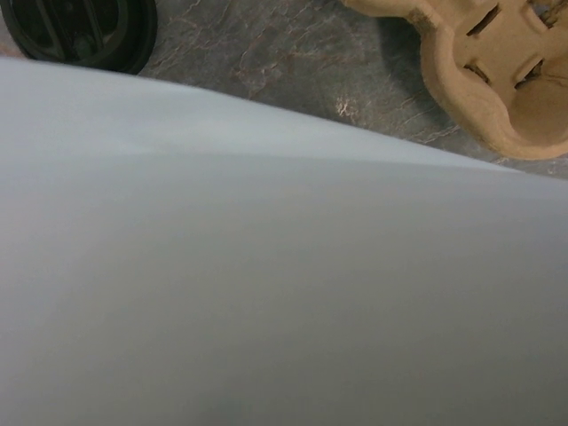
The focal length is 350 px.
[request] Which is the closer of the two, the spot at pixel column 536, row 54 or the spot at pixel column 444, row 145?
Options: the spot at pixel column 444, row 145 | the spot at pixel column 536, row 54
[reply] the spot at pixel column 536, row 54
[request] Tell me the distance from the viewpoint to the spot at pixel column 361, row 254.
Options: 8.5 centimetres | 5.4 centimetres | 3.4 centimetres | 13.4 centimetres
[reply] 13.4 centimetres
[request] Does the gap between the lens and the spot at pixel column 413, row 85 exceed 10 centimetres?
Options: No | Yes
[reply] Yes
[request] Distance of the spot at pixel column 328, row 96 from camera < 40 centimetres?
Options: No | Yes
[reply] Yes
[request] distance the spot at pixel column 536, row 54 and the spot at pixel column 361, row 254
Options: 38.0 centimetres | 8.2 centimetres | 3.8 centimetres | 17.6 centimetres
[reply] 17.6 centimetres
